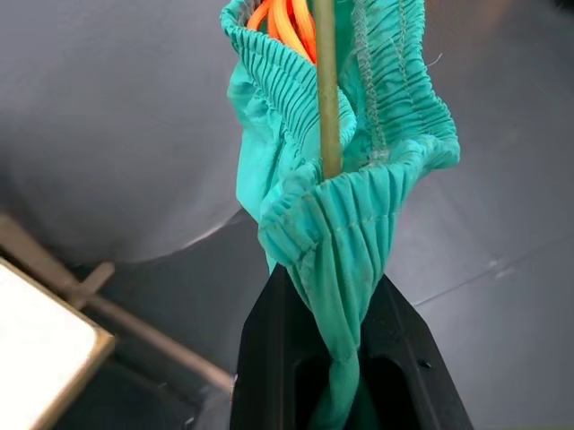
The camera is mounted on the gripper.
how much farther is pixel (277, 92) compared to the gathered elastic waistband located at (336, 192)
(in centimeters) Depth difference is 4.9 centimeters.
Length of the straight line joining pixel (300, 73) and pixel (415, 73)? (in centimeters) approx 3.1 centimeters
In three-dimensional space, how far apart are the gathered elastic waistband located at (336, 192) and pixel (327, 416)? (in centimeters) It's about 4.0 centimeters.
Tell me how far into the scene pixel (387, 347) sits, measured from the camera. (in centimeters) The depth is 6.0 centimeters.
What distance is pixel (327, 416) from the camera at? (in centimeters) About 6.2 centimeters.
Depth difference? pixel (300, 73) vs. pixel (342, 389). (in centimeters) Roughly 3.7 centimeters.
